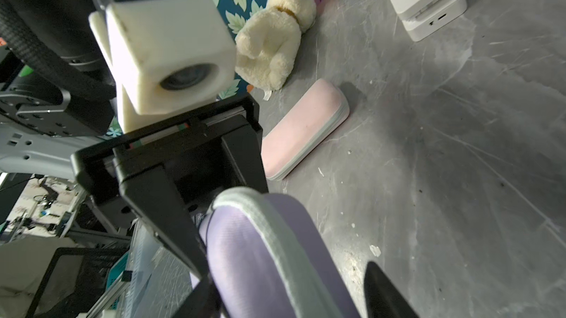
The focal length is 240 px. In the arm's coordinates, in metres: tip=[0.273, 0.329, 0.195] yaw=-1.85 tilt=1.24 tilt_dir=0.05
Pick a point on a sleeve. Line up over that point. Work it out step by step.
Sleeve: pixel (267, 264)
Going straight down, the gripper lands at: (433, 307)
Offset right in the picture ~ 0.016 m, ignoring height (the point only appears left of the landing spot because of the viewpoint)
Offset up in the picture ~ -0.002 m
Picture right, in the arm's axes = (cos(yaw), sin(yaw)) = (cos(-1.85), sin(-1.85)) = (-0.276, -0.961)
Picture up, in the arm's axes = (-sin(yaw), cos(yaw)) = (0.961, -0.276)
Move = offset right * picture right + offset up * picture up = 0.016 * (-0.276, -0.961) + (-0.002) * (0.961, -0.276) = (-0.006, -0.015) m
New position = tip + move = (0.273, 0.329) + (-0.006, -0.015) = (0.267, 0.314) m
Distance to move = sqrt((-0.006)**2 + (-0.015)**2) = 0.016 m
Lined up before moving (within 0.02 m)? 0.016 < 0.02, so yes
